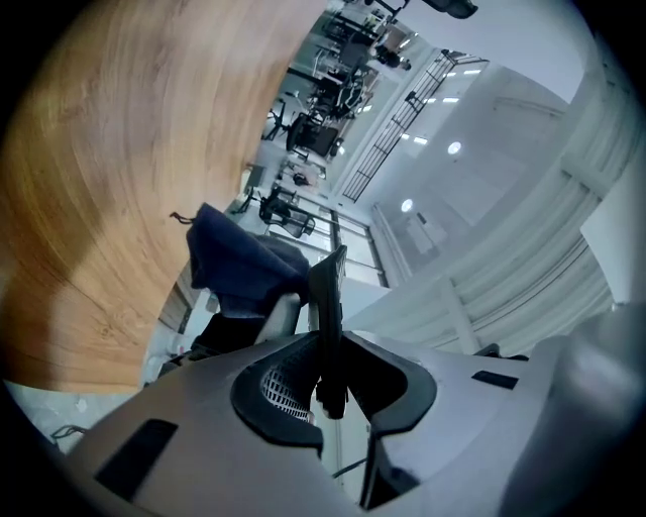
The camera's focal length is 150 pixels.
Give me the range from the camera to the spot at pixel [343, 203]. In centimetres, please. 659
Any idea how far the spot at pixel [363, 141] is from the spot at pixel [393, 250], in centimetres? 441
Can you tell how far the spot at pixel [278, 169] is from the camera, in centimetres? 461
Quick one: depth of the spot at pixel [363, 141], in centimetres? 509
